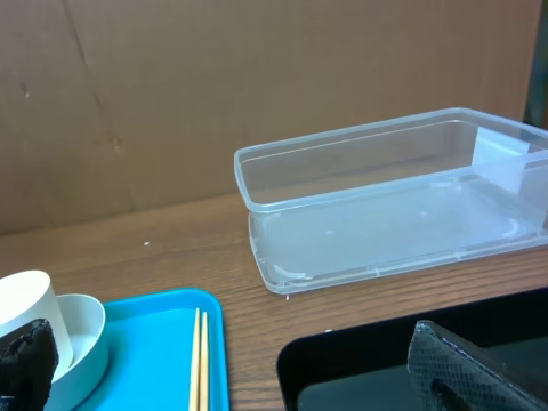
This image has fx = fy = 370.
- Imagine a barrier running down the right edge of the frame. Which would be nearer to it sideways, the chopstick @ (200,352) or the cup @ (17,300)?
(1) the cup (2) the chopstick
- 2
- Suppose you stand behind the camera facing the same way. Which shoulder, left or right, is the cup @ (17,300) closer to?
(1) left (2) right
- 1
